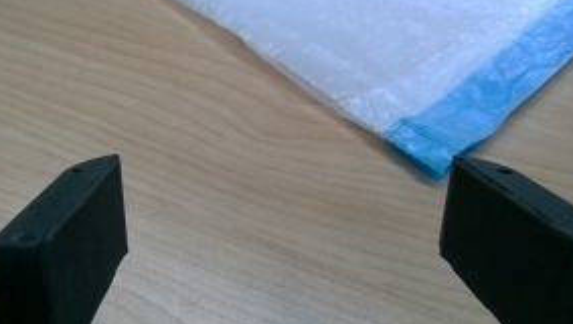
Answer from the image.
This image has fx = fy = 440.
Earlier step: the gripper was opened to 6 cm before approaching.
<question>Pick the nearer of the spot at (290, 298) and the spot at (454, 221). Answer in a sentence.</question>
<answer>The spot at (454, 221) is closer.</answer>
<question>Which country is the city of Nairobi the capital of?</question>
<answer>Nairobi is the capital of Kenya.</answer>
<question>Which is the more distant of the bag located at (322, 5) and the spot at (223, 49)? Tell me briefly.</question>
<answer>Looks like the bag located at (322, 5).</answer>
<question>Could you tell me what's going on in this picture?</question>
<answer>A thin, crinkly white sheet or bag with a blue edge lies on a wood-grain surface, with two dark gripper jaws showing at the left and right.</answer>
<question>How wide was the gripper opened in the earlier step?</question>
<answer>The gripper was opened to 6 cm.</answer>
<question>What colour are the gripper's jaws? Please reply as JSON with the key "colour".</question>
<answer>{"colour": "black"}</answer>
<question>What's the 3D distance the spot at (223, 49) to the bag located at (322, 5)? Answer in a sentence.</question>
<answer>The distance is about 73 mm.</answer>
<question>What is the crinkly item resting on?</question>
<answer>On a wood-grain surface</answer>
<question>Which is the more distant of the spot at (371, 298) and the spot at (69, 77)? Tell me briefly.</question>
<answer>Farther: the spot at (69, 77)</answer>
